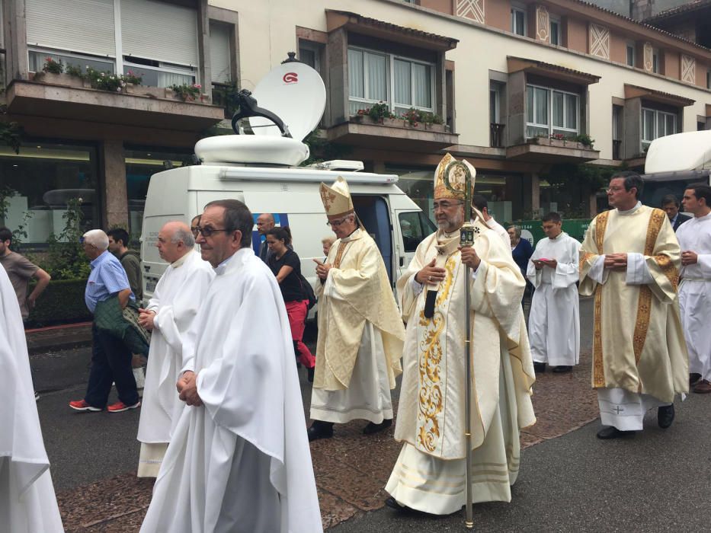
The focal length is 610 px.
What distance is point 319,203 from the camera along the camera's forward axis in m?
8.44

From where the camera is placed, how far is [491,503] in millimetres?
3584

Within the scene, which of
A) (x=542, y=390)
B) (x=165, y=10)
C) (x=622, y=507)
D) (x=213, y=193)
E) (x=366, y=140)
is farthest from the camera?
(x=366, y=140)

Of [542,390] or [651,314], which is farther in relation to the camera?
[542,390]

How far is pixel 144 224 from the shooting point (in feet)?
27.3

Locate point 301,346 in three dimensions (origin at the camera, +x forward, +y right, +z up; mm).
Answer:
(6250, -559, -822)

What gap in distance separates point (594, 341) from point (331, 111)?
12227 millimetres

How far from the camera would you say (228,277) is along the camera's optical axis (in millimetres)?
2699

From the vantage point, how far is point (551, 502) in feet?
11.7

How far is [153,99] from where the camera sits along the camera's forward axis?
38.9ft

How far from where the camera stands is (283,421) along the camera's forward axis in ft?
8.64

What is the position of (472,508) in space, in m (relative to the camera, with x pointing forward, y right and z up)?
(3.49, 0.68, -1.40)

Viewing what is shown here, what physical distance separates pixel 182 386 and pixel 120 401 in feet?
12.6

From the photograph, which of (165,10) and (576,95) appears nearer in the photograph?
(165,10)

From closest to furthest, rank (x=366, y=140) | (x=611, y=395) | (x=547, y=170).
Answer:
(x=611, y=395), (x=366, y=140), (x=547, y=170)

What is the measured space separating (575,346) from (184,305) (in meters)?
5.05

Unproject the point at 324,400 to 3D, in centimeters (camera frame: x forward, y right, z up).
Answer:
(485, -25, -108)

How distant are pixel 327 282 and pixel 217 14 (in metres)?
11.0

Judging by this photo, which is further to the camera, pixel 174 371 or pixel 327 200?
pixel 327 200

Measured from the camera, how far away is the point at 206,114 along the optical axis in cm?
1259

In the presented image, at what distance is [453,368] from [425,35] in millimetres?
15189

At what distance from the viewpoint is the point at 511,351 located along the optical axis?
3.72 metres

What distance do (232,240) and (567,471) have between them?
2.76m
